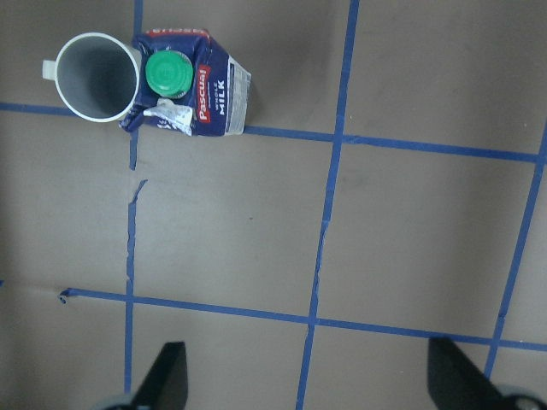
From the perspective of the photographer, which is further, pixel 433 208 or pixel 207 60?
pixel 433 208

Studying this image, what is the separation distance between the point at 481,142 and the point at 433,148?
5.4 centimetres

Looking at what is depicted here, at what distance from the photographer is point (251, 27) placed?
1.467 feet

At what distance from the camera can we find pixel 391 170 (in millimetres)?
472

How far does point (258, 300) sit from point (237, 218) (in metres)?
0.11

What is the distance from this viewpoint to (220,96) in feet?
1.13

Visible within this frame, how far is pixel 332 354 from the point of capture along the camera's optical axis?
53.1cm

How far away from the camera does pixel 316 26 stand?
0.44 m

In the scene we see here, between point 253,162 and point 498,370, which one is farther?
point 498,370

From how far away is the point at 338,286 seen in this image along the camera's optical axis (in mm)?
509

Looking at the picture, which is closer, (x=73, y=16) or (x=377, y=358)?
(x=73, y=16)

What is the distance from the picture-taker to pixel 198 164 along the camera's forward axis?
0.49 meters

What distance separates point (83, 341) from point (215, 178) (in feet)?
0.99

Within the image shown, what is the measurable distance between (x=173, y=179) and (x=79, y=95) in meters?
0.14

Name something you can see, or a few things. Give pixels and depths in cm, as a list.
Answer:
- milk [189,95]: 27.8 cm
- cup [98,77]: 44.9 cm

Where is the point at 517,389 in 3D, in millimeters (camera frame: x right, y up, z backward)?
(322, -246, -525)

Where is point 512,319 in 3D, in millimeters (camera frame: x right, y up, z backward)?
(301, -145, -504)

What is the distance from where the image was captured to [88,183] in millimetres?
501
